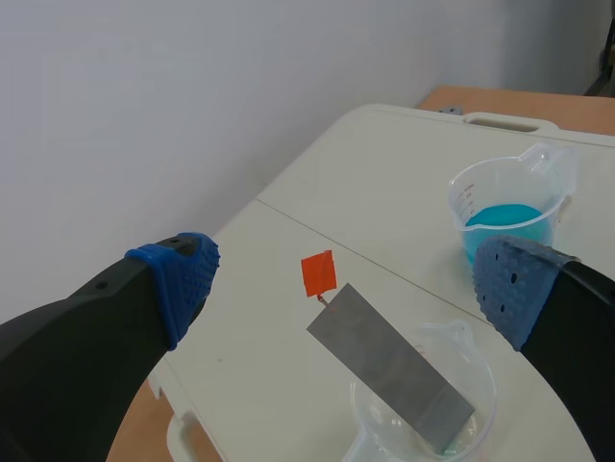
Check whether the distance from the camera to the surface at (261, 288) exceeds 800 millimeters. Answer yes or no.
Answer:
No
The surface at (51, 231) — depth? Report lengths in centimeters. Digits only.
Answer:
57.5
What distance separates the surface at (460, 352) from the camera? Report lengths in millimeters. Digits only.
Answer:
260
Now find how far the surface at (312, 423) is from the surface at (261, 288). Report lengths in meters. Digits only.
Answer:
0.186
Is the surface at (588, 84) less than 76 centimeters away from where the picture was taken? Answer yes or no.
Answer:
No
